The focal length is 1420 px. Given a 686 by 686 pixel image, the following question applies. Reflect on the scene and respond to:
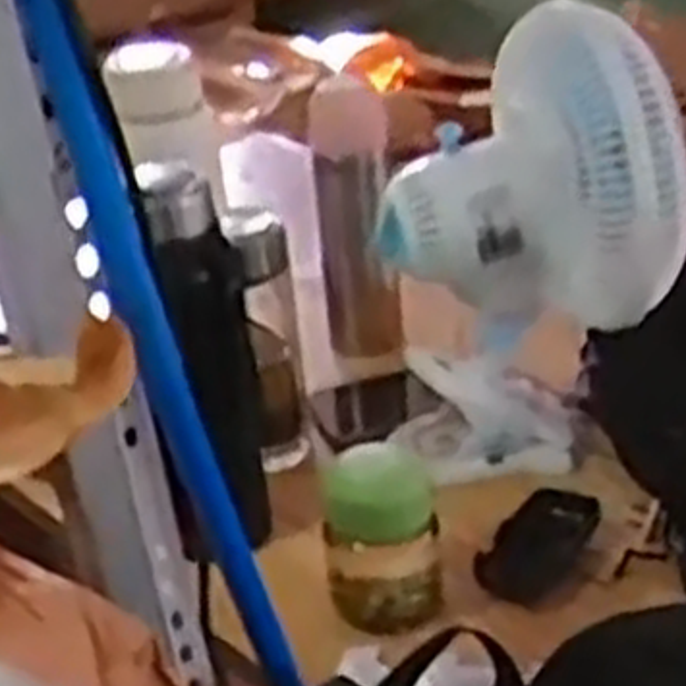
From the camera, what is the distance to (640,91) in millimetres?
841

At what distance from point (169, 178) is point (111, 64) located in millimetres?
357

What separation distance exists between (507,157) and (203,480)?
0.287 m

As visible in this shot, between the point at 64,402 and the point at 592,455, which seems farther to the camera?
the point at 592,455

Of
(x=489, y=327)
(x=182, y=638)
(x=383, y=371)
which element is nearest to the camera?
(x=182, y=638)

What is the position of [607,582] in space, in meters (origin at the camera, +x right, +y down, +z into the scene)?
(0.165, 0.148, 0.869)

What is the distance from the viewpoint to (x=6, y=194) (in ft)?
2.083

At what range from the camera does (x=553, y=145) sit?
87.0cm

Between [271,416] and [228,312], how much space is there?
11.3cm

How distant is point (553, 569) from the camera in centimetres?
88.7

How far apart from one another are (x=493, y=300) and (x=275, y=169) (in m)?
0.610

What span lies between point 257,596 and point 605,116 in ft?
1.127

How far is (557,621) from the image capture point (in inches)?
32.92

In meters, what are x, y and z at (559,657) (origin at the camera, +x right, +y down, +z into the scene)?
(0.127, 0.184, 0.814)

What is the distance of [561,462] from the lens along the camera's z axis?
997 mm

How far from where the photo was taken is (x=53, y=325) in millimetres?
649

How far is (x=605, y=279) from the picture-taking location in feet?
2.997

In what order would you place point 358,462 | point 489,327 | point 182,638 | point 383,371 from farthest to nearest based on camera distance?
1. point 383,371
2. point 489,327
3. point 358,462
4. point 182,638

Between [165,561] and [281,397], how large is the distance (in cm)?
27.6

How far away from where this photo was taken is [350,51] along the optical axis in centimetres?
285.4

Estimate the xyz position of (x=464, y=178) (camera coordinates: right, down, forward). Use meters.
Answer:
(0.075, -0.100, 0.895)

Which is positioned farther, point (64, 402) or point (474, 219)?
point (474, 219)
